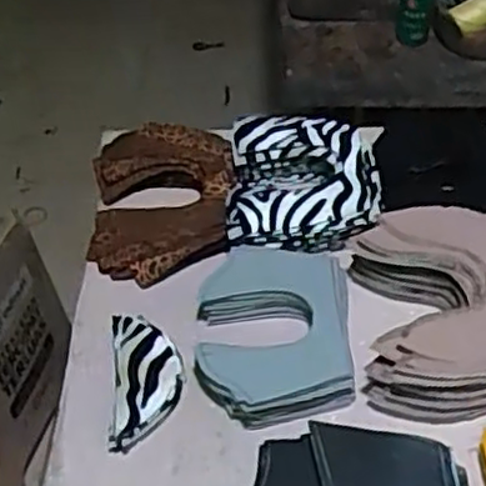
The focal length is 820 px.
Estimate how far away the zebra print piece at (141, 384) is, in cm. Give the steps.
Edge pixels: (127, 314), (124, 453)
Actual size ≈ 10.9 cm
Size in pixels = sqrt((127 - 124)^2 + (453 - 314)^2) = 139 px
Depth = focal length * actual size / size in pixels = 820 * 10.9 / 139 = 64.3 cm
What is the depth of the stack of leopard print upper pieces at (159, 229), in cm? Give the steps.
Edge pixels: (150, 122), (150, 286)
Actual size ≈ 15.9 cm
Size in pixels = 286 - 122 = 164 px
Depth = focal length * actual size / size in pixels = 820 * 15.9 / 164 = 79.5 cm
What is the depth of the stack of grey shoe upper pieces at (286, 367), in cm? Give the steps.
Edge pixels: (255, 247), (255, 429)
Actual size ≈ 14.9 cm
Size in pixels = 429 - 247 = 182 px
Depth = focal length * actual size / size in pixels = 820 * 14.9 / 182 = 67.1 cm
